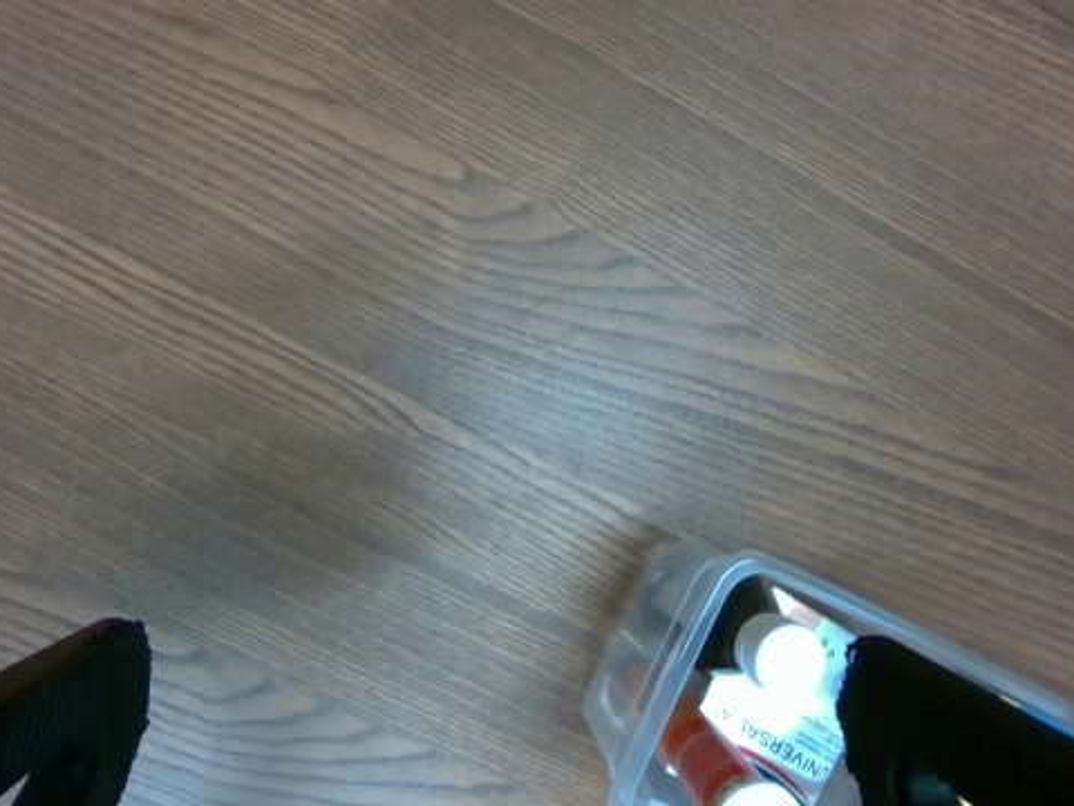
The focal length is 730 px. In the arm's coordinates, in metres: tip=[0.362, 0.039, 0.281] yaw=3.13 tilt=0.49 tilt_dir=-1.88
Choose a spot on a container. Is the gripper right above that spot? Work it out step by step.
Container: at (672, 636)
Going straight down, the gripper lands at: (405, 474)
Gap right in the image ~ 0.114 m
Gap up in the image ~ -0.065 m
Image right, in the arm's axes = (cos(yaw), sin(yaw)) = (cos(3.13), sin(3.13)) = (-1.000, 0.012)
Image up, in the arm's axes = (-sin(yaw), cos(yaw)) = (-0.012, -1.000)
Move = gap right * image right + gap up * image up = 0.114 * (-1.000, 0.012) + (-0.065) * (-0.012, -1.000) = (-0.113, 0.066) m
New position = tip + move = (0.362, 0.039) + (-0.113, 0.066) = (0.249, 0.105) m
Length of the move = sqrt((-0.113)**2 + 0.066**2) = 0.131 m
Lined up (within 0.02 m)? 0.131 >= 0.02, so no
